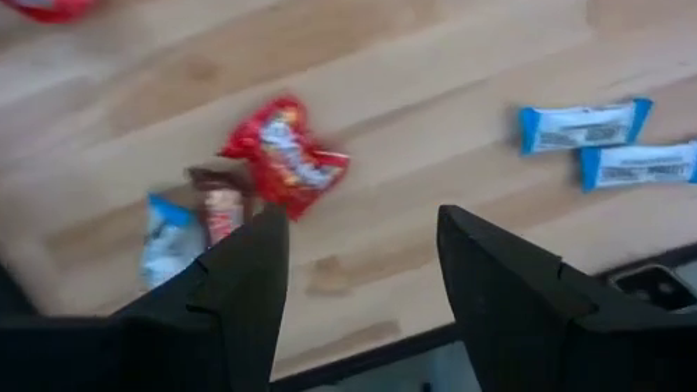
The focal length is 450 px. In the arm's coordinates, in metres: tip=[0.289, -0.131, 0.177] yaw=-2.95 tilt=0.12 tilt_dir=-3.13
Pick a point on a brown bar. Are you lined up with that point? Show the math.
Brown bar: pixel (218, 204)
Where the gripper would land: (306, 69)
Offset right in the picture: about -0.059 m
Offset up in the picture: about -0.082 m
Picture right, in the arm's axes = (cos(yaw), sin(yaw)) = (cos(-2.95), sin(-2.95)) = (-0.982, -0.190)
Picture up, in the arm's axes = (-sin(yaw), cos(yaw)) = (0.190, -0.982)
Move = offset right * picture right + offset up * picture up = -0.059 * (-0.982, -0.190) + (-0.082) * (0.190, -0.982) = (0.042, 0.092) m
New position = tip + move = (0.289, -0.131) + (0.042, 0.092) = (0.331, -0.039) m
Distance to move = sqrt(0.042^2 + 0.092^2) = 0.101 m
Lined up (within 0.02 m)? 0.101 >= 0.02, so no
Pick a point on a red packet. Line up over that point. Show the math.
Red packet: pixel (285, 158)
Where the gripper would land: (306, 69)
Offset right in the picture: about -0.015 m
Offset up in the picture: about -0.050 m
Picture right, in the arm's axes = (cos(yaw), sin(yaw)) = (cos(-2.95), sin(-2.95)) = (-0.982, -0.190)
Picture up, in the arm's axes = (-sin(yaw), cos(yaw)) = (0.190, -0.982)
Move = offset right * picture right + offset up * picture up = -0.015 * (-0.982, -0.190) + (-0.050) * (0.190, -0.982) = (0.005, 0.052) m
New position = tip + move = (0.289, -0.131) + (0.005, 0.052) = (0.294, -0.079) m
Distance to move = sqrt(0.005^2 + 0.052^2) = 0.052 m
Already lined up (within 0.02 m)? 0.052 >= 0.02, so no
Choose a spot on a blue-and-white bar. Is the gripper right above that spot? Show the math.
Blue-and-white bar: pixel (169, 240)
Where the gripper would land: (306, 69)
Offset right in the picture: about -0.092 m
Offset up in the picture: about -0.105 m
Picture right, in the arm's axes = (cos(yaw), sin(yaw)) = (cos(-2.95), sin(-2.95)) = (-0.982, -0.190)
Picture up, in the arm's axes = (-sin(yaw), cos(yaw)) = (0.190, -0.982)
Move = offset right * picture right + offset up * picture up = -0.092 * (-0.982, -0.190) + (-0.105) * (0.190, -0.982) = (0.070, 0.121) m
New position = tip + move = (0.289, -0.131) + (0.070, 0.121) = (0.359, -0.010) m
Distance to move = sqrt(0.070^2 + 0.121^2) = 0.140 m
Lined up (within 0.02 m)? 0.140 >= 0.02, so no
